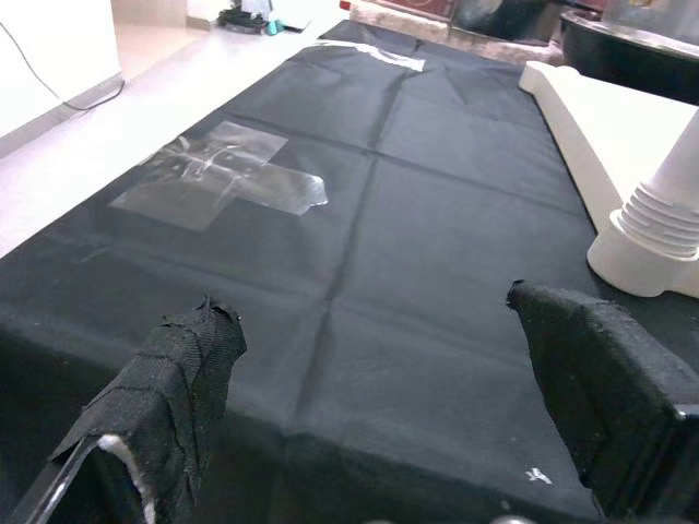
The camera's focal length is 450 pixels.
Question: Tell me: the spot at (245, 227) or the spot at (406, 157), which is nearer the camera?
Answer: The spot at (245, 227)

Question: Let me know the depth of the spot at (322, 87). (Unit: cm)
Answer: 48.3 cm

Question: If I'm looking through this camera, how far away is the spot at (522, 320)? (Unit: cm)
Answer: 10.2 cm

Question: Is it the spot at (387, 393) or the spot at (502, 238) that's farther from the camera?
Answer: The spot at (502, 238)

Question: Quick one: depth of the spot at (104, 217)? (Unit: cm)
Answer: 23.9 cm

Question: what is distance between the spot at (502, 238) and the spot at (406, 157)
(Unit: cm)
Answer: 12.0 cm

